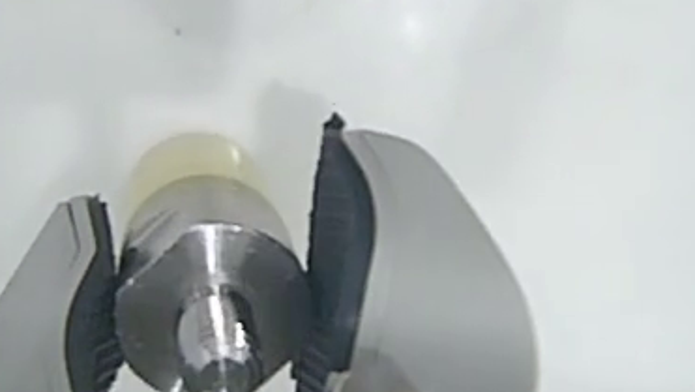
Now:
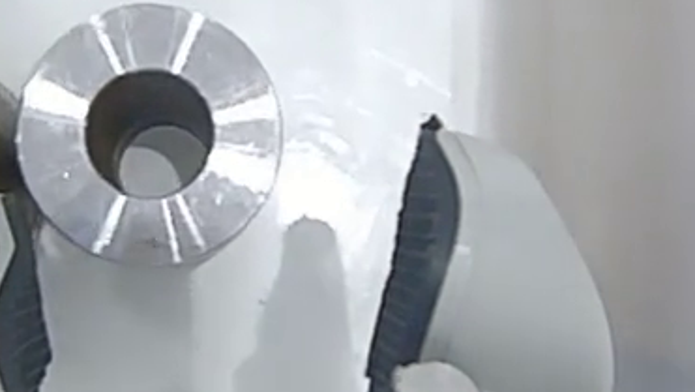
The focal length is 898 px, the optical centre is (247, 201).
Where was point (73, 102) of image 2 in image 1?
out of view
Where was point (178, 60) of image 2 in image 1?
out of view
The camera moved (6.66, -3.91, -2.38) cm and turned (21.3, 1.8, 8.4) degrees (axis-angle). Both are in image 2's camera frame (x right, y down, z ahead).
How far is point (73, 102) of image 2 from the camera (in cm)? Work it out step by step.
Match in image 1: out of view, so can't triangulate
Depth: about 12.9 cm
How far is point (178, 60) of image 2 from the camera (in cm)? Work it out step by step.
Match in image 1: out of view, so can't triangulate
Depth: about 12.9 cm
